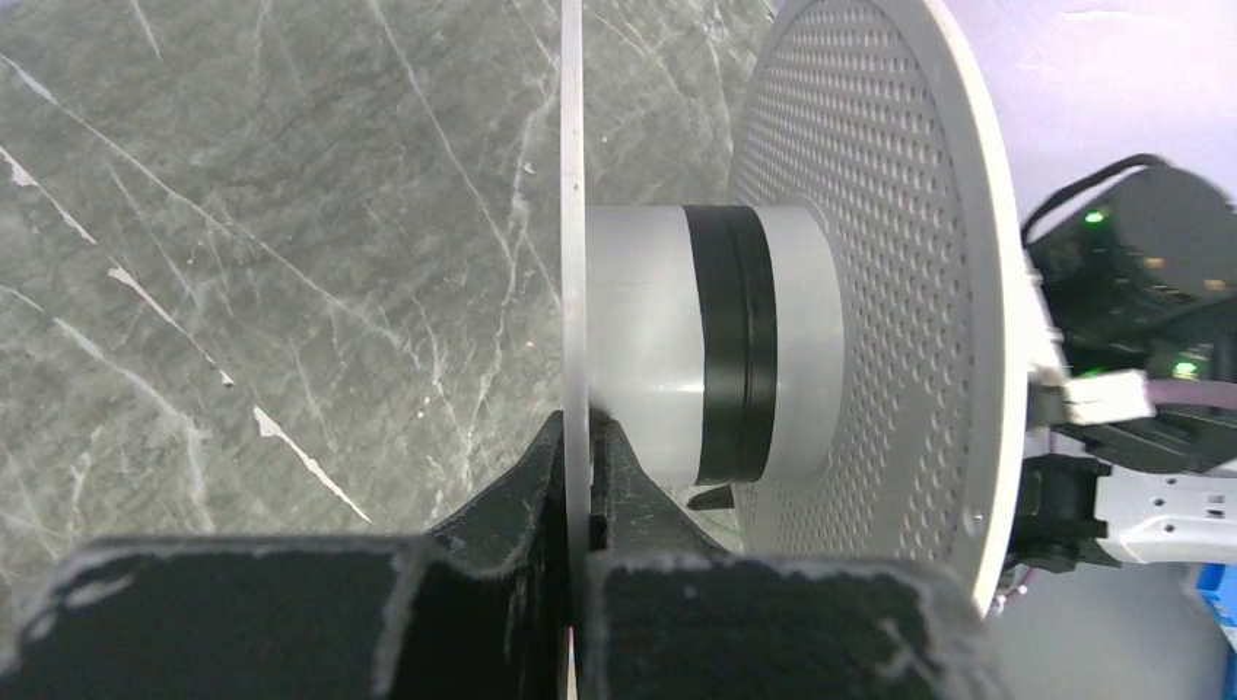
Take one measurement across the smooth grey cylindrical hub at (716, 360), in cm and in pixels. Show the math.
Real size ≈ 7.0 cm
Endpoints: (713, 207), (719, 481)
Apparent size = √((719 − 713)² + (481 − 207)²) = 274 px
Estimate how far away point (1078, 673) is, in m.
0.644
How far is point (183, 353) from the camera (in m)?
0.374
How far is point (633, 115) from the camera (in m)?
0.548
